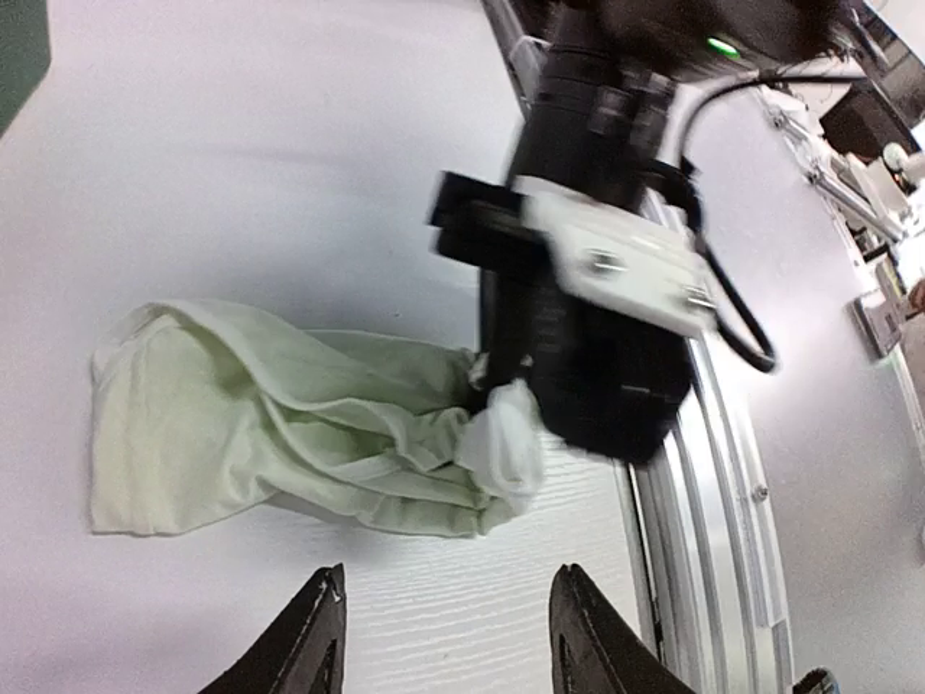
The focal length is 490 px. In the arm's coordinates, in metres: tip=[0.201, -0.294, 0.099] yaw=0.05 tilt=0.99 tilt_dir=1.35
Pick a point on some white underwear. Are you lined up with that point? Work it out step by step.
White underwear: at (275, 434)
Going straight down, the gripper lands at: (354, 585)
Gap right in the image ≈ -0.036 m
Gap up in the image ≈ 0.057 m
Image right, in the arm's axes = (cos(yaw), sin(yaw)) = (cos(0.05), sin(0.05)) = (0.999, 0.050)
Image up, in the arm's axes = (-sin(yaw), cos(yaw)) = (-0.050, 0.999)
Move = gap right × image right + gap up × image up = -0.036 × (0.999, 0.050) + 0.057 × (-0.050, 0.999) = (-0.039, 0.055) m
Target = tip + move = (0.201, -0.294) + (-0.039, 0.055) = (0.162, -0.239) m
Length of the move = √((-0.039)² + 0.055²) = 0.067 m
Lined up (within 0.02 m)? 0.067 ≥ 0.02, so no
